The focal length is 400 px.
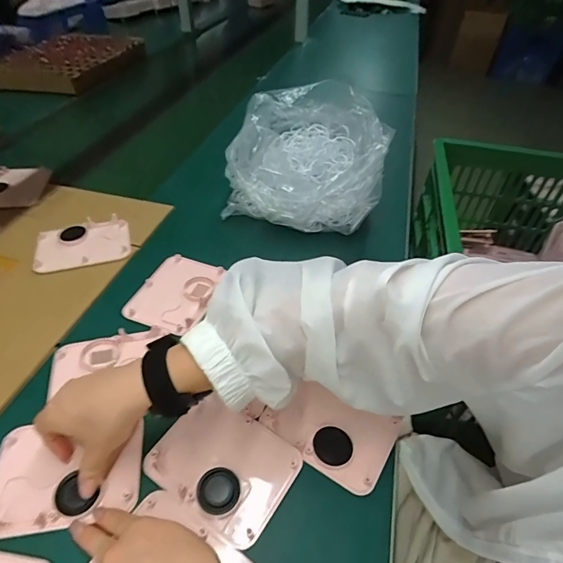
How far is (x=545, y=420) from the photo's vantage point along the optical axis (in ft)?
0.885

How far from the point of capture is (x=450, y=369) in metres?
0.286

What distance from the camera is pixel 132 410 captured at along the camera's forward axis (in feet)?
1.019

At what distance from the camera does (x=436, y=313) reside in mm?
279

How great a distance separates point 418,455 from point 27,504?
1.380 feet

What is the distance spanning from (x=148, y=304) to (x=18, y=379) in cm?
15.9

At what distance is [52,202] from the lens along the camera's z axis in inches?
26.47

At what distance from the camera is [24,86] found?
3.458 feet

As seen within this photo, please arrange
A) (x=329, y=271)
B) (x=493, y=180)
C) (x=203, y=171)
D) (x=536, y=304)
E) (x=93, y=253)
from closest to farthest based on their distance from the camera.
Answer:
(x=536, y=304) → (x=329, y=271) → (x=93, y=253) → (x=493, y=180) → (x=203, y=171)

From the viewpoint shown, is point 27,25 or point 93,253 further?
point 27,25

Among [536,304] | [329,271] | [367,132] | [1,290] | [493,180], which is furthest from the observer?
[493,180]

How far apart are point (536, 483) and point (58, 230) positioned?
646 mm

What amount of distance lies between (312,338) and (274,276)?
0.075 metres

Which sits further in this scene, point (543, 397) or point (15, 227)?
point (15, 227)

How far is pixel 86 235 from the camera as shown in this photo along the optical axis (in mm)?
603

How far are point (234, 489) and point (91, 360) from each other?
217 mm

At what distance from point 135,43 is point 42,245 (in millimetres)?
980

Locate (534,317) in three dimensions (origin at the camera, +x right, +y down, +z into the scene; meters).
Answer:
(0.154, 0.022, 0.246)

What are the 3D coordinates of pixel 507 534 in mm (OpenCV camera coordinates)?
(177, 198, 317)

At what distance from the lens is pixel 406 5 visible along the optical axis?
2041 mm

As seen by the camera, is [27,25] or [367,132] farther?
[27,25]

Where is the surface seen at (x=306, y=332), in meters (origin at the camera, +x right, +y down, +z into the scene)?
(0.019, 0.038, 0.305)

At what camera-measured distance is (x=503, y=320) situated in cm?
25.6
